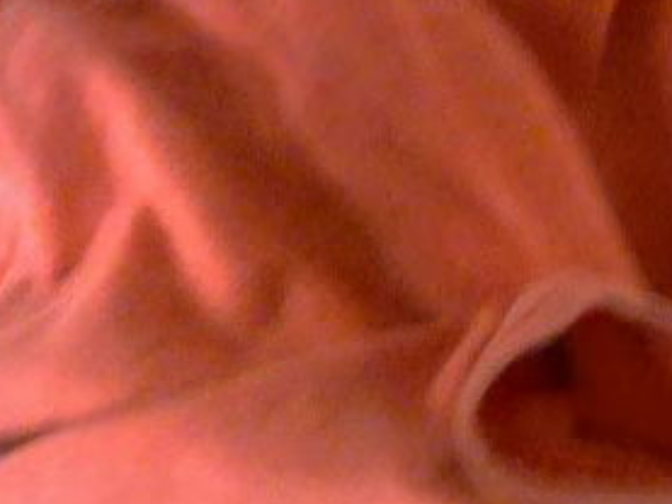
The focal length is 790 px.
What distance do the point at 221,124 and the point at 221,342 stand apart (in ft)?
0.12

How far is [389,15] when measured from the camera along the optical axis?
132mm

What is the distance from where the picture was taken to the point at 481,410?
116mm

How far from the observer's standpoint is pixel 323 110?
13.3cm

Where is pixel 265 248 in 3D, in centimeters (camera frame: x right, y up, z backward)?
(-1.1, 0.0, -12.8)

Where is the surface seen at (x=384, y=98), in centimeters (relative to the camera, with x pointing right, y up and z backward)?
(0.8, 2.5, -13.0)

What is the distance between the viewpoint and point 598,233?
0.384 feet

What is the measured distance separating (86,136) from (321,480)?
0.227ft

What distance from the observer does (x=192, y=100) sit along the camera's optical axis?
136 mm

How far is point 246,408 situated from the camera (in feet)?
0.40

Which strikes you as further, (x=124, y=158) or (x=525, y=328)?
(x=124, y=158)

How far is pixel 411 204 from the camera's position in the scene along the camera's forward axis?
0.13m

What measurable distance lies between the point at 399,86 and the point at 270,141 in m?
0.02

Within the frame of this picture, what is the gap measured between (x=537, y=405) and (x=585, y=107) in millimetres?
48

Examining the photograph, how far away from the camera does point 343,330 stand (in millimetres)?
124

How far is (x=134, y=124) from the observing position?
0.438 ft

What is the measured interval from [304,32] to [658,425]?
0.09 meters

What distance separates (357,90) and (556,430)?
64 millimetres

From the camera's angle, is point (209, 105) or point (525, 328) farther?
point (209, 105)

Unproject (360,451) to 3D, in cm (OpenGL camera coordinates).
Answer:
(0.4, -2.9, -11.5)
